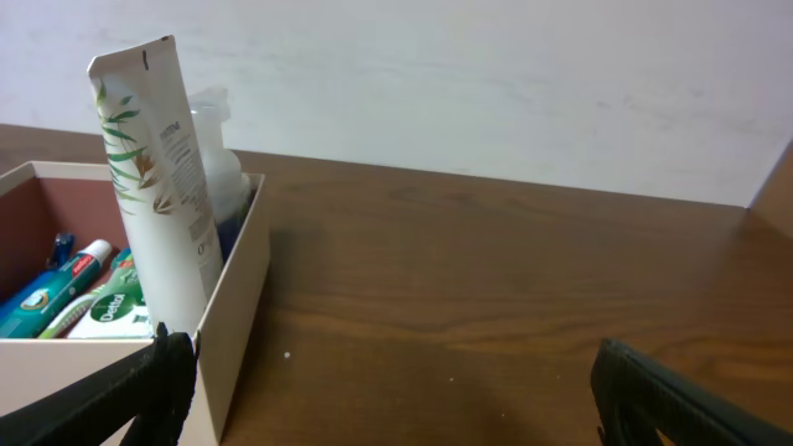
<question>Before grasping the white tube @ (x=155, y=186), what lateral and vertical alignment move is needed?</question>
<answer>Left 111 mm, up 9 mm.</answer>
<question>Along the viewing direction, how far away is the white tube @ (x=155, y=186)?</question>
<answer>185 mm.</answer>
